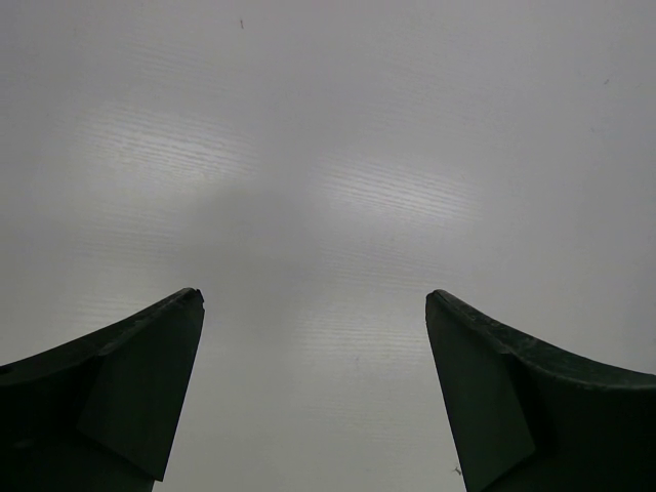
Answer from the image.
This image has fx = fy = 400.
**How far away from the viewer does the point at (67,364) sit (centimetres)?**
Around 8.0 cm.

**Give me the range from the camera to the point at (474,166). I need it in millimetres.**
381 mm, roughly.

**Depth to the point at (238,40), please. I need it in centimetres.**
Depth: 31.1 cm.

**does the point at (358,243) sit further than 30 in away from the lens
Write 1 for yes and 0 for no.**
0

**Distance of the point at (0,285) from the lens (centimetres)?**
29.0 cm, roughly.

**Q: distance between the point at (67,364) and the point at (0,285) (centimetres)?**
Just about 28.2 cm.

